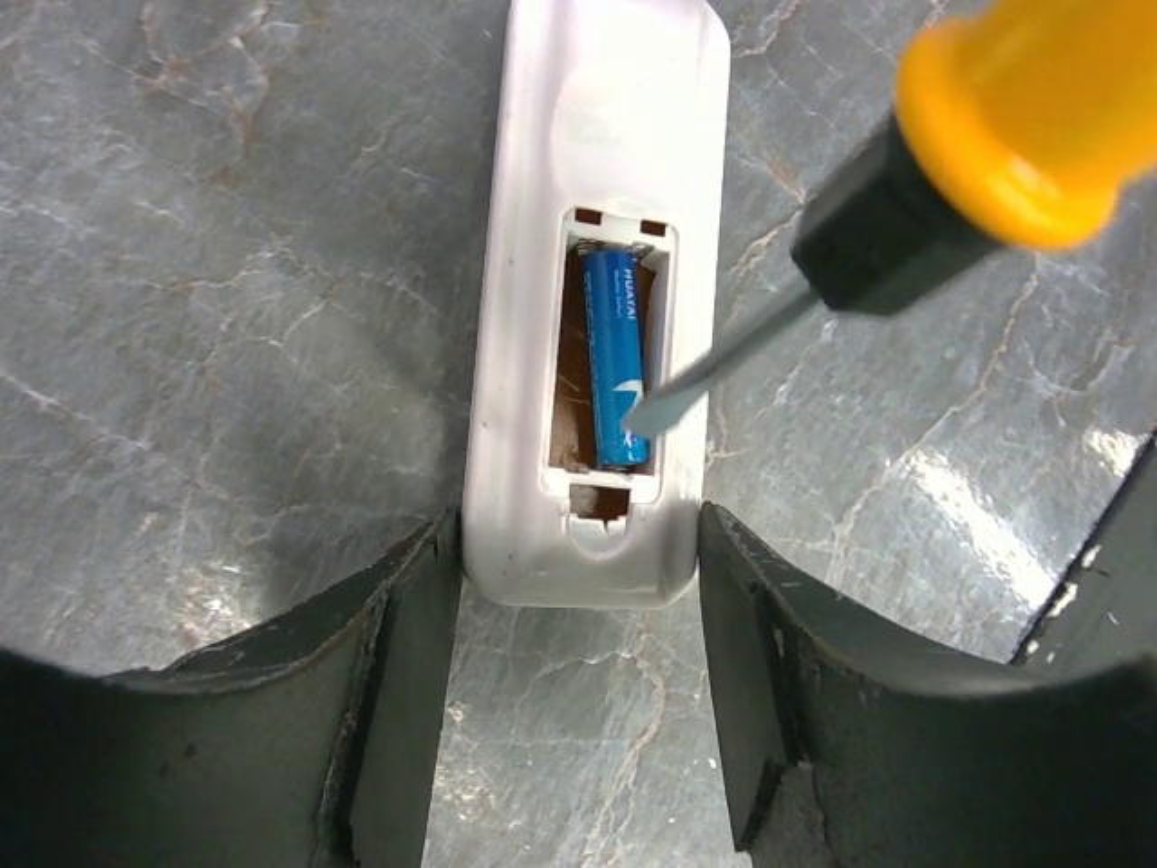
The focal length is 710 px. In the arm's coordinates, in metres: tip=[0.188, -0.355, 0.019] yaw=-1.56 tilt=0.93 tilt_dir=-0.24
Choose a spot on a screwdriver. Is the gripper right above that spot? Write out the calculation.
Screwdriver: pixel (1018, 127)
Spot straight below the gripper: (578, 528)
Gap right in the picture ≈ -0.004 m
Gap up in the picture ≈ 0.038 m
Picture right, in the arm's axes = (cos(yaw), sin(yaw)) = (cos(-1.56), sin(-1.56)) = (0.011, -1.000)
Picture up, in the arm's axes = (-sin(yaw), cos(yaw)) = (1.000, 0.011)
Move = gap right * picture right + gap up * picture up = -0.004 * (0.011, -1.000) + 0.038 * (1.000, 0.011) = (0.038, 0.004) m
Goal = tip + move = (0.188, -0.355) + (0.038, 0.004) = (0.226, -0.351) m
Distance to move = sqrt(0.038^2 + 0.004^2) = 0.038 m
Lined up (within 0.02 m)? 0.038 >= 0.02, so no
